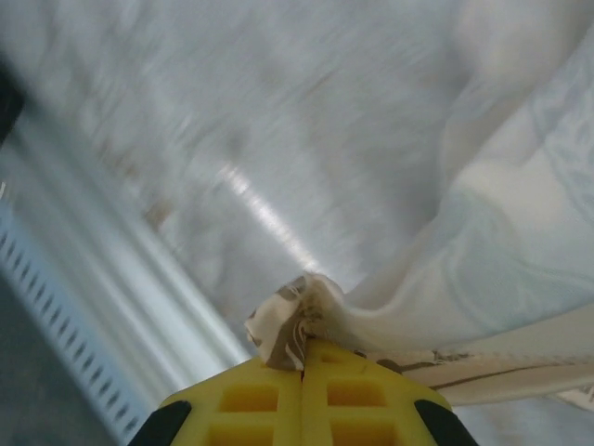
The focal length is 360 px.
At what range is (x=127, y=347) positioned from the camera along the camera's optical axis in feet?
0.80

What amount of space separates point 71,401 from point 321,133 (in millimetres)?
272

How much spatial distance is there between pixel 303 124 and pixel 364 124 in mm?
32

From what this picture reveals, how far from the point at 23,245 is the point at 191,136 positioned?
17.4 centimetres

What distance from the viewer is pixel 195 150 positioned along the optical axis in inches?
8.38

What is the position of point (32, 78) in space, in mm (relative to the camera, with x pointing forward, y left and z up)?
(256, 190, 103)

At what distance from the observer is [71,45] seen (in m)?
0.24

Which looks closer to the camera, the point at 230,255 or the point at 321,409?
the point at 321,409

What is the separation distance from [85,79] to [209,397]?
0.815 ft

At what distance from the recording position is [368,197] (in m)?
0.18

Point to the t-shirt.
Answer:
[501,260]

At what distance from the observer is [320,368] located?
75 mm

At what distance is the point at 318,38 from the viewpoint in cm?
18.2

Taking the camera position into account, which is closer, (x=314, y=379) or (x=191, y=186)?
(x=314, y=379)

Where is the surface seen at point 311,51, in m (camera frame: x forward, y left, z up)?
(0.184, -0.007, 0.087)

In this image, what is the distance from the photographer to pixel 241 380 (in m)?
0.07

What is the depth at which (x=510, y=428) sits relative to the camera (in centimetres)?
16.6

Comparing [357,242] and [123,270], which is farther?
[123,270]
